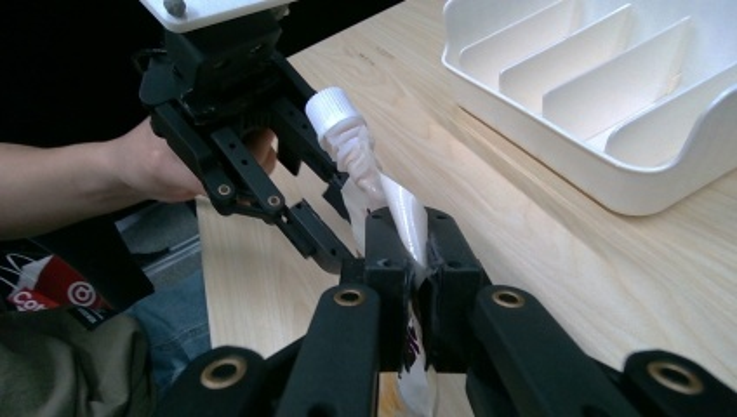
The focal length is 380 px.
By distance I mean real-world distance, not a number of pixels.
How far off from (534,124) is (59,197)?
1.187 feet

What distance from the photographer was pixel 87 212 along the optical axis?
1.004ft

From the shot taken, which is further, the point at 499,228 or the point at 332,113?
the point at 499,228

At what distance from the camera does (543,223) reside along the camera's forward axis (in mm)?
259

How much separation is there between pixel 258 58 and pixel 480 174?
193mm

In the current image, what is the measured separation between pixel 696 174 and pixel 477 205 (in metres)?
0.13

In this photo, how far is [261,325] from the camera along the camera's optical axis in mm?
272

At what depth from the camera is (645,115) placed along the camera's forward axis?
210 mm

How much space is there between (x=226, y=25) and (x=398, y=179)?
0.640ft

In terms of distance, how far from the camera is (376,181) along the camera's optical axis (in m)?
0.11

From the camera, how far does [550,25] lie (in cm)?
34.0

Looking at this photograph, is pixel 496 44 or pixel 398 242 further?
pixel 496 44

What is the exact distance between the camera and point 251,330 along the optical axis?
0.891ft

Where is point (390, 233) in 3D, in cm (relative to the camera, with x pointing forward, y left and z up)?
(9.1, -0.5, -0.6)

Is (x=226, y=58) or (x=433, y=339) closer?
(x=433, y=339)

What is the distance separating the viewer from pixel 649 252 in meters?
0.22

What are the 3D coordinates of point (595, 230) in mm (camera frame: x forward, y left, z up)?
(244, -148, -14)
